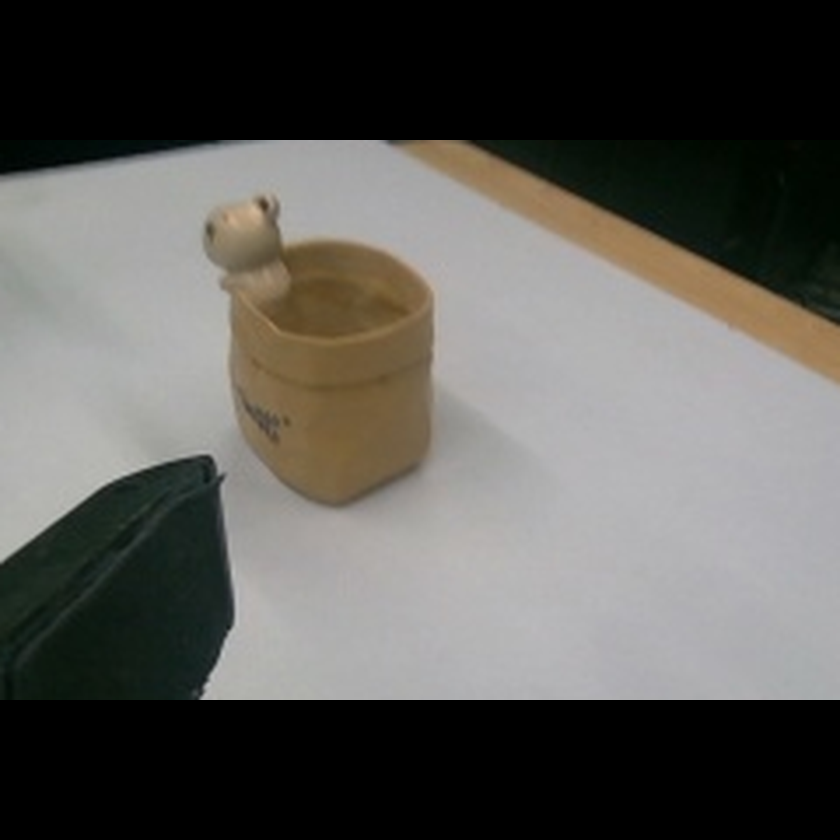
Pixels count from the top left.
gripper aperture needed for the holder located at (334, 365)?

about 78 mm

